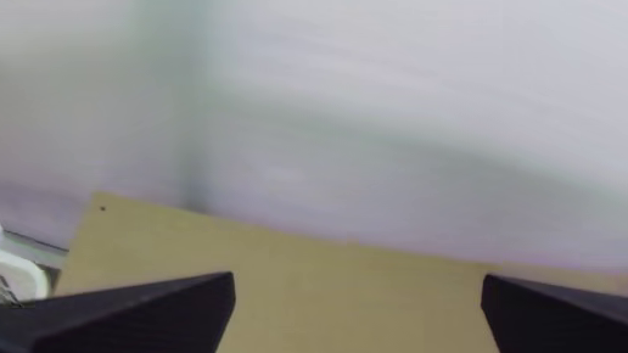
Prompt: Give me the depth of the surface at (49,167). In inches, please.
Response: 24.3

Prompt: Would the surface at (180,255) be farther from the viewpoint than the surface at (121,297)?
Response: yes

Prompt: Find out if the surface at (425,216) is farther than 12 inches from the camera
Response: yes

Prompt: If I drew a straight line from the surface at (104,219) to the surface at (517,157), how long would it be (inches)?
Response: 23.3

Prompt: How far into the scene is the surface at (375,306), counting from the camera (inches)?
Response: 20.9

Prompt: The surface at (517,157) — depth (inches)?
Response: 21.7

